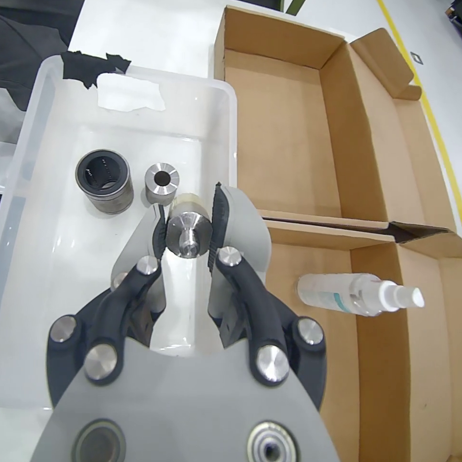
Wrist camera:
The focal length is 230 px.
### Test: the white spray bottle width greater than 0.02 metres?
yes

### What's the camera depth reading for the small silver bushing? Round it. Use a full sentence.
The distance from the camera to the small silver bushing is 0.27 metres.

### How far is the small silver bushing at (161, 183) located from the white spray bottle at (352, 294)? Round it. Use a full sentence.
Between the small silver bushing and the white spray bottle, the distance is 0.23 metres.

### Need depth of the white spray bottle from the camera. Round it. Use a full sentence.
The distance between the lens and the white spray bottle is 0.21 metres.

